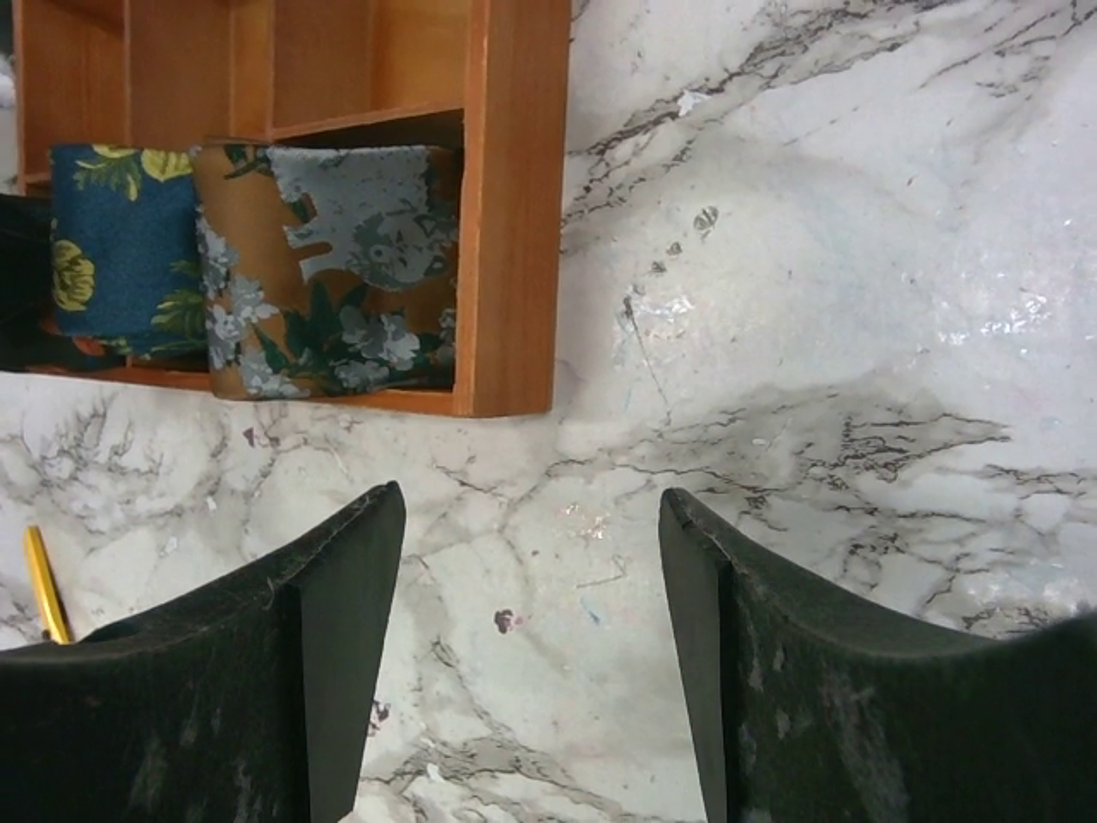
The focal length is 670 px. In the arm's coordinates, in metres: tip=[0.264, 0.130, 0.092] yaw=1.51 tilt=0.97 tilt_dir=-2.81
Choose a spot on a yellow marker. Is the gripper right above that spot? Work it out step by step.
Yellow marker: at (47, 599)
Spot straight below the gripper: (654, 475)
Offset right in the picture ≈ -0.379 m
Offset up in the picture ≈ -0.085 m
Picture right, in the arm's axes = (cos(yaw), sin(yaw)) = (cos(1.51), sin(1.51)) = (0.061, 0.998)
Picture up, in the arm's axes = (-sin(yaw), cos(yaw)) = (-0.998, 0.061)
Move = offset right · picture right + offset up · picture up = -0.379 · (0.061, 0.998) + (-0.085) · (-0.998, 0.061) = (0.062, -0.383) m
Goal = tip + move = (0.264, 0.130) + (0.062, -0.383) = (0.326, -0.253) m
Distance to move = √(0.062² + (-0.383)²) = 0.388 m
Lined up (within 0.02 m)? 0.388 ≥ 0.02, so no
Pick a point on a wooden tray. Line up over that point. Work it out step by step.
Wooden tray: at (131, 72)
Spot straight below the gripper: (654, 475)
Offset right in the picture ≈ -0.194 m
Offset up in the picture ≈ 0.158 m
Picture right, in the arm's axes = (cos(yaw), sin(yaw)) = (cos(1.51), sin(1.51)) = (0.061, 0.998)
Picture up, in the arm's axes = (-sin(yaw), cos(yaw)) = (-0.998, 0.061)
Move = offset right · picture right + offset up · picture up = -0.194 · (0.061, 0.998) + 0.158 · (-0.998, 0.061) = (-0.170, -0.184) m
Goal = tip + move = (0.264, 0.130) + (-0.170, -0.184) = (0.094, -0.054) m
Distance to move = √((-0.170)² + (-0.184)²) = 0.251 m
Lined up before moving (within 0.02 m)? 0.251 ≥ 0.02, so no
